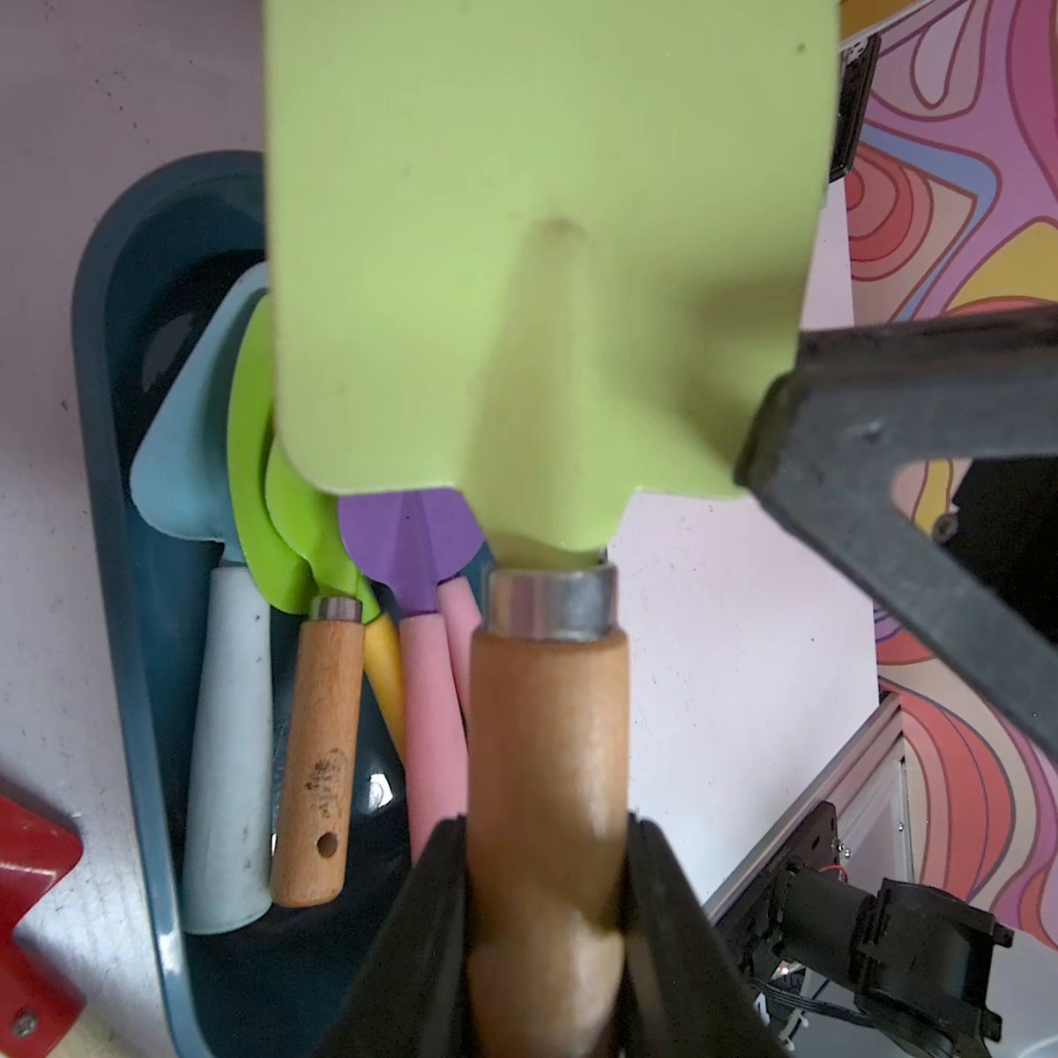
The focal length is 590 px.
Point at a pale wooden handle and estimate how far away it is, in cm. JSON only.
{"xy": [309, 861], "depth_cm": 17.9}
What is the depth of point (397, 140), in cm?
6.3
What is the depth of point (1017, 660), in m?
0.070
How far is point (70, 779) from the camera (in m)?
0.178
